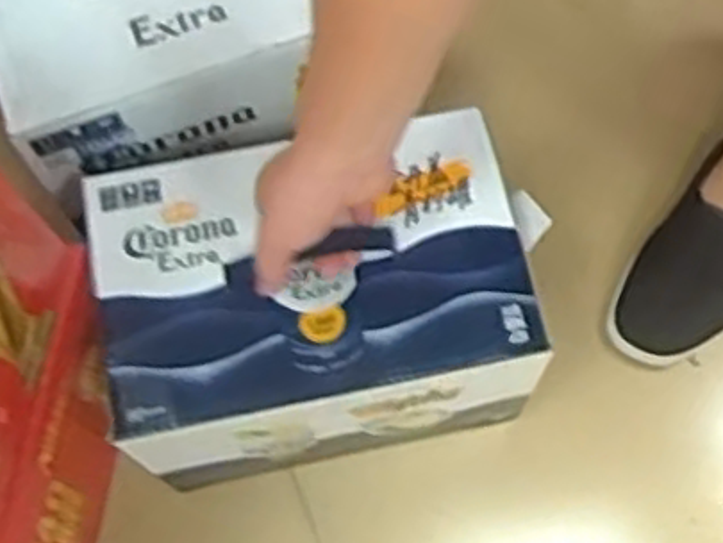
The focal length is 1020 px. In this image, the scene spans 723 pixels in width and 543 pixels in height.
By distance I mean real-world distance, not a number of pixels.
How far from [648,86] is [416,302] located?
0.412m

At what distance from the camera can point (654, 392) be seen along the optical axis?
0.841 metres

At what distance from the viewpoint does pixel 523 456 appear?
83.0cm

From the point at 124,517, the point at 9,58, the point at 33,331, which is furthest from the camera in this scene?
the point at 124,517

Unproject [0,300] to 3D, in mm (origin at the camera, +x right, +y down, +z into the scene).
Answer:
(-193, 16, 553)

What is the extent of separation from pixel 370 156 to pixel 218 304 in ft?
0.605

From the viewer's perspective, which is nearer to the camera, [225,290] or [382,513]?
[225,290]

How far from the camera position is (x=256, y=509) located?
2.678 feet

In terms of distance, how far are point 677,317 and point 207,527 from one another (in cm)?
41.3

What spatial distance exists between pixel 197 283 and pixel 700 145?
1.637 ft

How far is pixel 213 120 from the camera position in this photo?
2.374ft

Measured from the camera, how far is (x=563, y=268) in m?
0.880

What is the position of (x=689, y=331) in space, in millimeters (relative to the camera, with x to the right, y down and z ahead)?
(266, 48, 823)

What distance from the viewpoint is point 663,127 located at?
3.012 feet

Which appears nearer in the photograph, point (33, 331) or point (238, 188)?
point (33, 331)

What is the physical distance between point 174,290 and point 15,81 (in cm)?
16.9

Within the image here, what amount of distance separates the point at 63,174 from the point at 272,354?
20.9cm

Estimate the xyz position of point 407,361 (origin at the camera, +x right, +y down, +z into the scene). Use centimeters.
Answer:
(2.9, 5.6, 63.1)

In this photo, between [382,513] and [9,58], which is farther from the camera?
[382,513]

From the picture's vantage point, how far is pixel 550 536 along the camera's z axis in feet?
2.622

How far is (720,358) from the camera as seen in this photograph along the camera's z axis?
2.784 ft

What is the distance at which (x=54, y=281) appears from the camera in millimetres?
634

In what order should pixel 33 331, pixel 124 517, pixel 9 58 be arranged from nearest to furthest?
pixel 33 331 < pixel 9 58 < pixel 124 517
